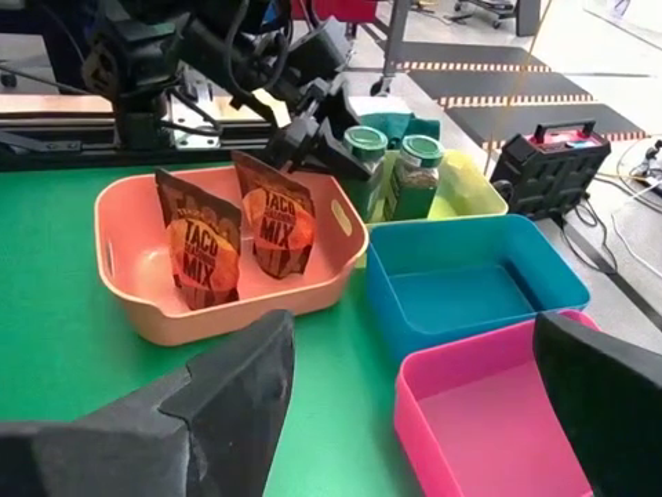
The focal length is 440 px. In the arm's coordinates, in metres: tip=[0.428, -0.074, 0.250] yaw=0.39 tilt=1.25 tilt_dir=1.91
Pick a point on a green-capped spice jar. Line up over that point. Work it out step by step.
Green-capped spice jar: pixel (410, 195)
Going straight down, the gripper lands: below the image
Gap right in the image ≈ 0.050 m
Gap up in the image ≈ 0.342 m
Image right, in the arm's axes = (cos(yaw), sin(yaw)) = (cos(0.39), sin(0.39)) = (0.925, 0.380)
Image up, in the arm's axes = (-sin(yaw), cos(yaw)) = (-0.380, 0.925)
Move = gap right × image right + gap up × image up = 0.050 × (0.925, 0.380) + 0.342 × (-0.380, 0.925) = (-0.084, 0.335) m
New position = tip + move = (0.428, -0.074) + (-0.084, 0.335) = (0.344, 0.261) m
Distance to move = √((-0.084)² + 0.335²) = 0.345 m
Lined up before the move (within 0.02 m)? 0.345 ≥ 0.02, so no
